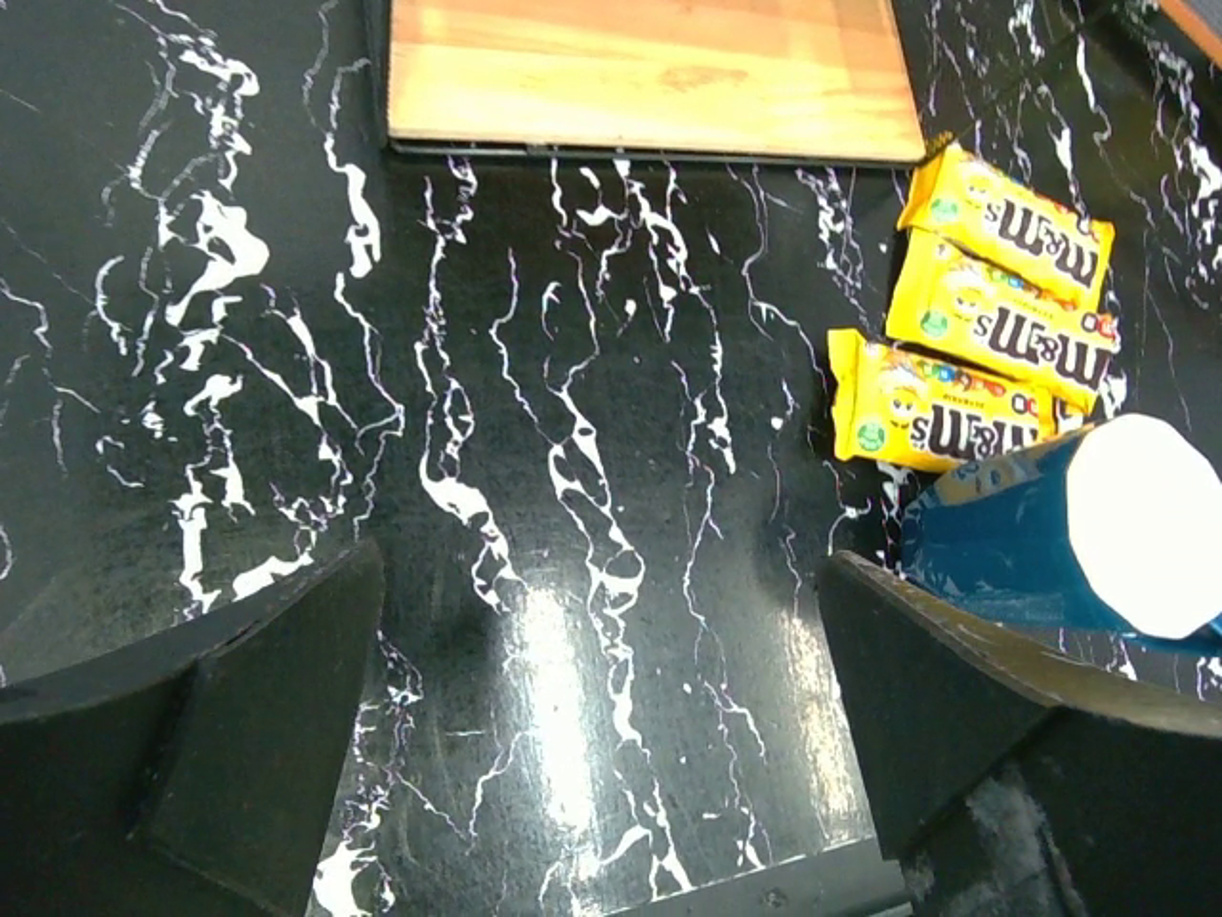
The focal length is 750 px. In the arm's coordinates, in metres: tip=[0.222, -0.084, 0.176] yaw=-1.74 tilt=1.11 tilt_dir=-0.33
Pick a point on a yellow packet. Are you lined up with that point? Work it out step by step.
Yellow packet: pixel (909, 409)
Spot straight below the gripper: (486, 596)
Error right in the image: about 0.200 m
Error up in the image: about 0.093 m
Image right, in the arm's axes = (cos(yaw), sin(yaw)) = (cos(-1.74), sin(-1.74)) = (-0.168, -0.986)
Image up, in the arm's axes = (-sin(yaw), cos(yaw)) = (0.986, -0.168)
Move = error right * image right + error up * image up = 0.200 * (-0.168, -0.986) + 0.093 * (0.986, -0.168) = (0.058, -0.213) m
Goal = tip + move = (0.222, -0.084) + (0.058, -0.213) = (0.280, -0.297) m
Distance to move = sqrt(0.058^2 + (-0.213)^2) = 0.221 m
Lined up (within 0.02 m)? 0.221 >= 0.02, so no
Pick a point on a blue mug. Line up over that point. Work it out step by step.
Blue mug: pixel (1083, 530)
Spot straight below the gripper: (486, 596)
Error right in the image: about 0.195 m
Error up in the image: about 0.022 m
Image right, in the arm's axes = (cos(yaw), sin(yaw)) = (cos(-1.74), sin(-1.74)) = (-0.168, -0.986)
Image up, in the arm's axes = (-sin(yaw), cos(yaw)) = (0.986, -0.168)
Move = error right * image right + error up * image up = 0.195 * (-0.168, -0.986) + 0.022 * (0.986, -0.168) = (-0.011, -0.196) m
Goal = tip + move = (0.222, -0.084) + (-0.011, -0.196) = (0.211, -0.280) m
Distance to move = sqrt((-0.011)^2 + (-0.196)^2) = 0.196 m
Lined up before moving (within 0.02 m)? 0.196 >= 0.02, so no
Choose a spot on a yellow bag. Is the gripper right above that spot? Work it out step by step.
Yellow bag: pixel (957, 304)
Spot straight below the gripper: (486, 596)
Error right in the image: about 0.240 m
Error up in the image: about 0.157 m
Image right, in the arm's axes = (cos(yaw), sin(yaw)) = (cos(-1.74), sin(-1.74)) = (-0.168, -0.986)
Image up, in the arm's axes = (-sin(yaw), cos(yaw)) = (0.986, -0.168)
Move = error right * image right + error up * image up = 0.240 * (-0.168, -0.986) + 0.157 * (0.986, -0.168) = (0.114, -0.263) m
Goal = tip + move = (0.222, -0.084) + (0.114, -0.263) = (0.336, -0.347) m
Distance to move = sqrt(0.114^2 + (-0.263)^2) = 0.287 m
Lined up (within 0.02 m)? 0.287 >= 0.02, so no
